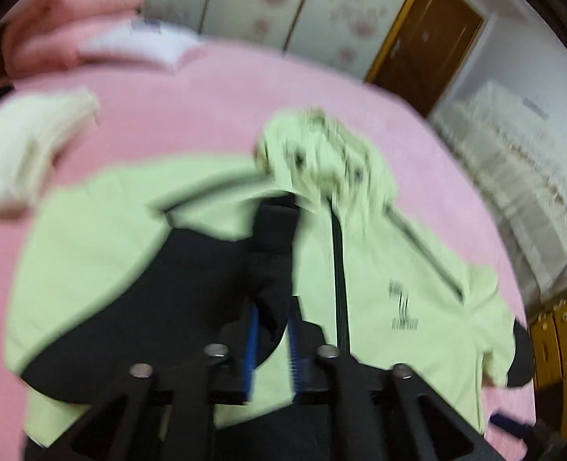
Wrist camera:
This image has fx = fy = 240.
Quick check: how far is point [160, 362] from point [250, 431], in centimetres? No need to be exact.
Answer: roughly 10 cm
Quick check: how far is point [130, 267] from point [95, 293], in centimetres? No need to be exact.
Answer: roughly 5 cm
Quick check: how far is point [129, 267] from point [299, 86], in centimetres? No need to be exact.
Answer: roughly 83 cm
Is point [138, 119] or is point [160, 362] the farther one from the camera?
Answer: point [138, 119]
